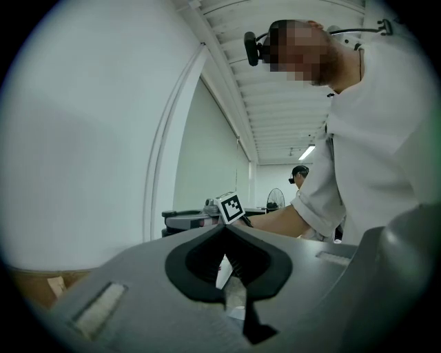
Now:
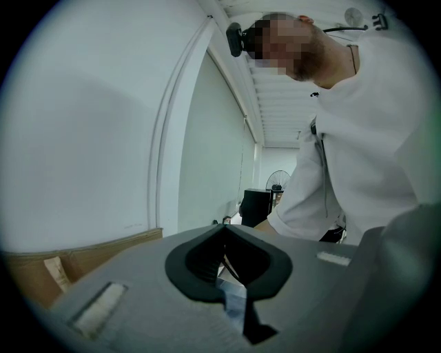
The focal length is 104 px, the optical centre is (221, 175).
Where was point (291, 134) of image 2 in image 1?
[283, 151]
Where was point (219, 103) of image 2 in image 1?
[212, 127]
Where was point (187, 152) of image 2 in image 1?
[181, 177]
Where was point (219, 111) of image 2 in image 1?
[212, 135]
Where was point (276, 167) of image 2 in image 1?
[271, 184]
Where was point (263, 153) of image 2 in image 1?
[258, 171]
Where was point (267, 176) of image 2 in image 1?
[262, 194]
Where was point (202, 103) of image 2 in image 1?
[196, 129]
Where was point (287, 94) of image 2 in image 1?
[277, 114]
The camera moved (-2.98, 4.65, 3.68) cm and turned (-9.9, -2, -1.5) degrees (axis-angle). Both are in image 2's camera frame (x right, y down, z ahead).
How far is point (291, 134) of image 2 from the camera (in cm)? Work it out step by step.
Match in image 1: (283, 151)
Lens distortion: too large to triangulate
Estimated depth ≈ 307.0 cm
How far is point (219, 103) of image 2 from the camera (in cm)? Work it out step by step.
Match in image 1: (212, 127)
Lens distortion: too large to triangulate
Estimated depth ≈ 114.0 cm
